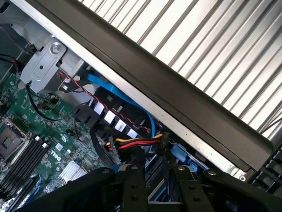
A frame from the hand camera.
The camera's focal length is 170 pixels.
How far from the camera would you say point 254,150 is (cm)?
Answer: 15.2 centimetres
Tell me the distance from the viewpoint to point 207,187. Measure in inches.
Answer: 3.7 inches
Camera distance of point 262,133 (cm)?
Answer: 31.4 centimetres
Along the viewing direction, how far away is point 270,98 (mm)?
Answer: 320 millimetres
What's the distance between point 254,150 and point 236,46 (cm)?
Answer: 25.5 centimetres
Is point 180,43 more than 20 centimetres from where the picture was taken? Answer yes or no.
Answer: yes
